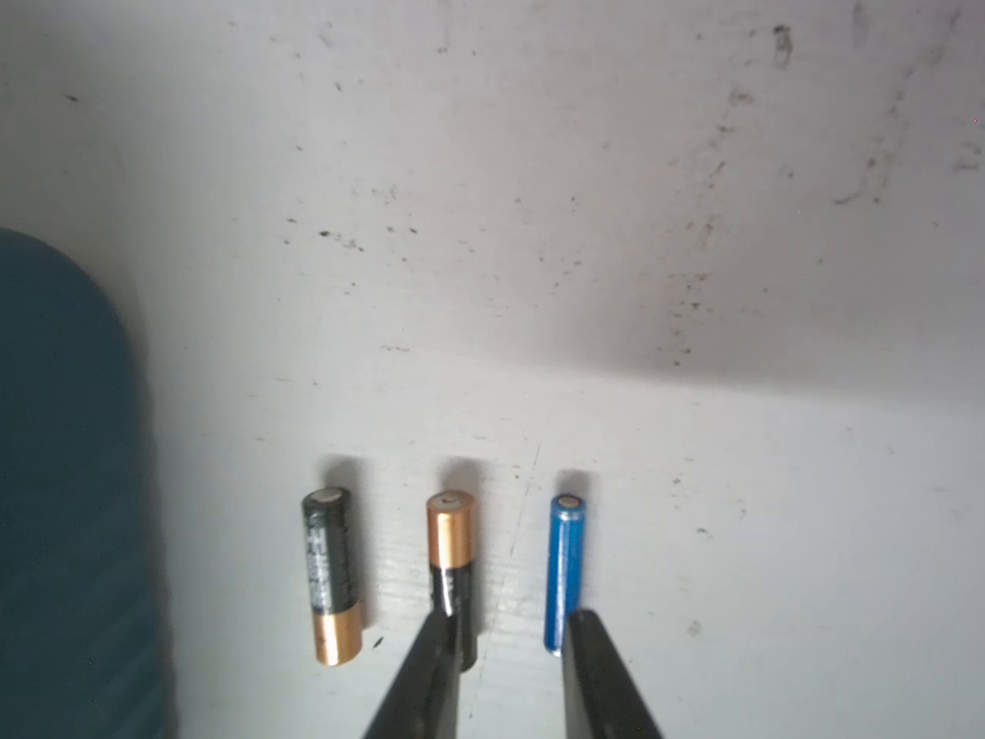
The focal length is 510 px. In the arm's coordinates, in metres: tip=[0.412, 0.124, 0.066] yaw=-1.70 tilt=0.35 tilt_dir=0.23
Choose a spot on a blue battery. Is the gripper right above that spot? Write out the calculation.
Blue battery: at (566, 511)
Spot straight below the gripper: (526, 503)
Error right in the picture ≈ 0.012 m
Error up in the picture ≈ 0.003 m
Picture right, in the arm's axes = (cos(yaw), sin(yaw)) = (cos(-1.70), sin(-1.70)) = (-0.129, -0.992)
Picture up, in the arm's axes = (-sin(yaw), cos(yaw)) = (0.992, -0.129)
Move = error right × picture right + error up × picture up = 0.012 × (-0.129, -0.992) + 0.003 × (0.992, -0.129) = (0.001, -0.012) m
Target = tip + move = (0.412, 0.124) + (0.001, -0.012) = (0.413, 0.112) m
Distance to move = √(0.001² + (-0.012)²) = 0.012 m
Lined up (within 0.02 m)? 0.012 < 0.02, so yes
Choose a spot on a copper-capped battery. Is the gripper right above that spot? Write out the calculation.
Copper-capped battery: at (324, 505)
Spot straight below the gripper: (526, 503)
Error right in the picture ≈ -0.058 m
Error up in the picture ≈ 0.002 m
Picture right, in the arm's axes = (cos(yaw), sin(yaw)) = (cos(-1.70), sin(-1.70)) = (-0.129, -0.992)
Picture up, in the arm's axes = (-sin(yaw), cos(yaw)) = (0.992, -0.129)
Move = error right × picture right + error up × picture up = -0.058 × (-0.129, -0.992) + 0.002 × (0.992, -0.129) = (0.009, 0.057) m
Target = tip + move = (0.412, 0.124) + (0.009, 0.057) = (0.421, 0.181) m
Distance to move = √(0.009² + 0.057²) = 0.058 m
Lined up (within 0.02 m)? 0.058 ≥ 0.02, so no
